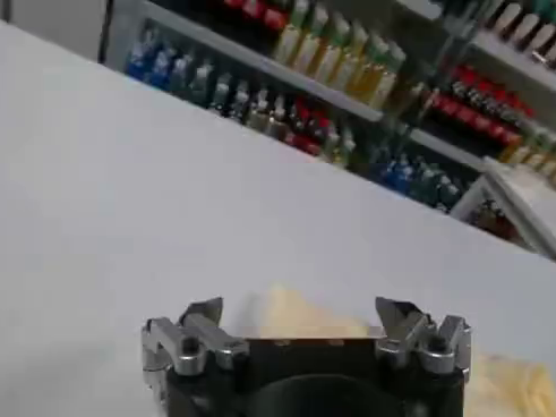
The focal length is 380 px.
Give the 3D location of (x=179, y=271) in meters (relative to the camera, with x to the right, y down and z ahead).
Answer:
(-0.081, 0.052, 0.306)

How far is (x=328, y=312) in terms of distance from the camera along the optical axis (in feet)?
1.083

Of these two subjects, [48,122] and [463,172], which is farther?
[463,172]

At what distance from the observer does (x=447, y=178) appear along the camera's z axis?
146.7 centimetres

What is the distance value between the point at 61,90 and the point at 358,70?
102.7 cm

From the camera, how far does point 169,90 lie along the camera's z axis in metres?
1.268

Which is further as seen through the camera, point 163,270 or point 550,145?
point 550,145

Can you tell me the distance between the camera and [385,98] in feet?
4.256

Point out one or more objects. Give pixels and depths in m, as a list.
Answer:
- table (52, 193): 0.311 m
- T-shirt (296, 315): 0.316 m

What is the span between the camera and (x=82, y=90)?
45.6 cm

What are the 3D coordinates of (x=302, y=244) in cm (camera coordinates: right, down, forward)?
(2.7, 3.9, 40.8)

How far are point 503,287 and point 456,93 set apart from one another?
975mm

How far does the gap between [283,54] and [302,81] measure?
0.103 meters

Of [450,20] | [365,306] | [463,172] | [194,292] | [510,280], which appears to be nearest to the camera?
[194,292]

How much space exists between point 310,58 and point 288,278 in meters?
1.037

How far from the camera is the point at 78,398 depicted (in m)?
0.205

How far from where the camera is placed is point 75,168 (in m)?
0.345

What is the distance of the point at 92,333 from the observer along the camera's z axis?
236 millimetres
